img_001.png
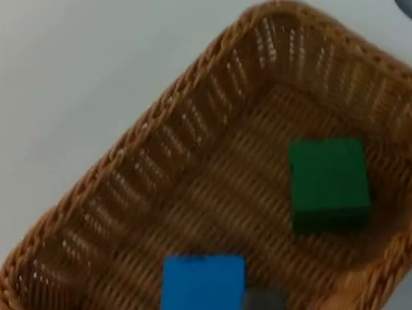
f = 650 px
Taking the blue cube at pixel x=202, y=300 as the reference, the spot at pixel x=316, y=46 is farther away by 8.6 cm.
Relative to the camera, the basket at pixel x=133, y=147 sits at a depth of 43.0 cm.
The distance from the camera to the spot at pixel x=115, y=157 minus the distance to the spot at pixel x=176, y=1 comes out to -12.6 cm.
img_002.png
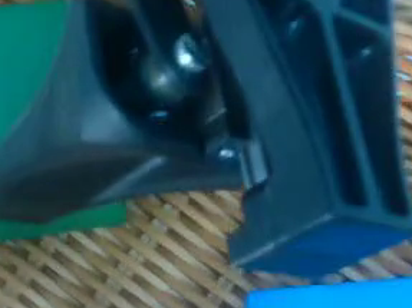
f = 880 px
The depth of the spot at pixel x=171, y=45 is 14.0 cm.
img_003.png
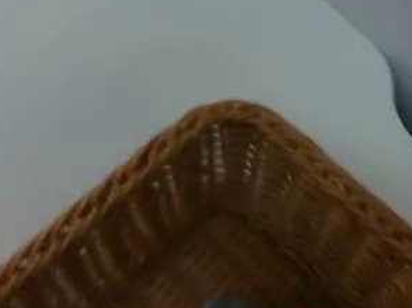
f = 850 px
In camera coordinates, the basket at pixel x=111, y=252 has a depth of 43.6 cm.
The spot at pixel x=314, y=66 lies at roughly 53.1 cm from the camera.
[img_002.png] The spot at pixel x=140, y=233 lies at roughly 25.7 cm from the camera.
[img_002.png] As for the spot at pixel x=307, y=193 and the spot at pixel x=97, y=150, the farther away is the spot at pixel x=97, y=150.
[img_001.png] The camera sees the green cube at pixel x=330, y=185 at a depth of 40.9 cm.
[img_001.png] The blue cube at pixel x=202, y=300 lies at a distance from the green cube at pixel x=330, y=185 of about 10.8 cm.
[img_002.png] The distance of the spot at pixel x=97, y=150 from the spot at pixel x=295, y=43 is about 3.9 cm.
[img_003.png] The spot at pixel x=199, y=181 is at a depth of 45.8 cm.
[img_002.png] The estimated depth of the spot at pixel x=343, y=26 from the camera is 13.7 cm.
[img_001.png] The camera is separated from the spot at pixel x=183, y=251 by 45.4 cm.
